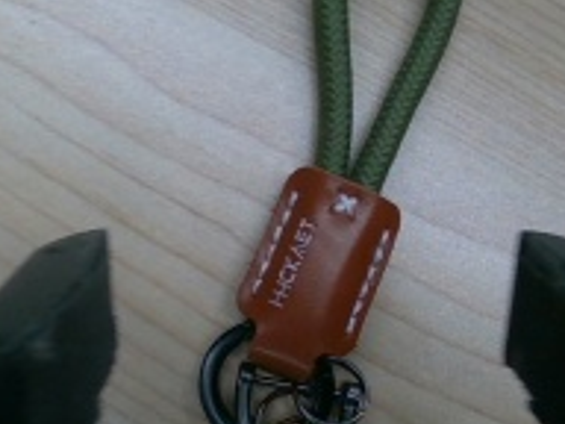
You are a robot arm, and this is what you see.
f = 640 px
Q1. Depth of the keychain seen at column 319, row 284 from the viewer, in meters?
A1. 0.123 m

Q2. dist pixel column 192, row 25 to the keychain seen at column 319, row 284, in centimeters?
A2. 6.1 cm

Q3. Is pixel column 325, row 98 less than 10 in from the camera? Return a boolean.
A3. true

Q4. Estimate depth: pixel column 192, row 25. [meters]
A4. 0.137 m

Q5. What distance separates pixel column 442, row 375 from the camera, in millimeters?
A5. 136 mm

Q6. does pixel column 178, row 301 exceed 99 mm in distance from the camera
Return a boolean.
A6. true

